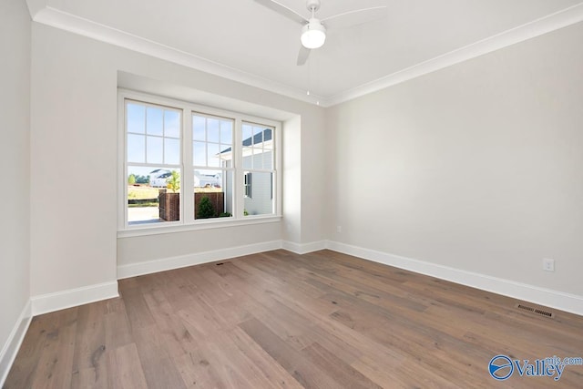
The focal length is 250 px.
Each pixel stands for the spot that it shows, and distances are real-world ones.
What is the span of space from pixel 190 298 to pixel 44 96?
2433mm

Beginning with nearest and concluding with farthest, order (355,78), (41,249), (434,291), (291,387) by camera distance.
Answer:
(291,387) < (41,249) < (434,291) < (355,78)

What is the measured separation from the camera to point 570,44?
2.43 meters

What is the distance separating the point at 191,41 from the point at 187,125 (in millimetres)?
1252

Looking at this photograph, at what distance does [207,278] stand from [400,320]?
2.32m

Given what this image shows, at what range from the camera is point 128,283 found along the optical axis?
310 cm

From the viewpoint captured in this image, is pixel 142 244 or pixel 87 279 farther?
pixel 142 244

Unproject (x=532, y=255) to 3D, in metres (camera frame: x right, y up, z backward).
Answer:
(2.53, -0.64, -2.65)

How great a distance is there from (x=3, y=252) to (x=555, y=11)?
4919 mm

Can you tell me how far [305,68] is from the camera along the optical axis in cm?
360

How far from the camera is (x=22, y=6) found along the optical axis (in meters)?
2.10

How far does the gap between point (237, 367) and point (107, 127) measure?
2697 mm

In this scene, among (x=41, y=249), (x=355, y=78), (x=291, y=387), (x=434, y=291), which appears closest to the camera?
(x=291, y=387)

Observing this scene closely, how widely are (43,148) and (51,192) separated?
426mm

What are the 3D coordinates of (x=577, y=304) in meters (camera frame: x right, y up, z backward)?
(2.71, -1.04, -2.40)

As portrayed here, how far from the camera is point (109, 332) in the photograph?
6.76 feet

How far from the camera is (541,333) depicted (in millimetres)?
2070

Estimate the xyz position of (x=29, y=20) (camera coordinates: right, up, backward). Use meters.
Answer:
(-2.39, 1.59, -2.31)

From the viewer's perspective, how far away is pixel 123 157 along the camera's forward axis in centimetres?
339

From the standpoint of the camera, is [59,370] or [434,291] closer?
[59,370]

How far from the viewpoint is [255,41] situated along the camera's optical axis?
2.92m

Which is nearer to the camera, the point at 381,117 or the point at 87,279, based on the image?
the point at 87,279

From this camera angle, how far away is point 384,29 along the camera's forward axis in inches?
105
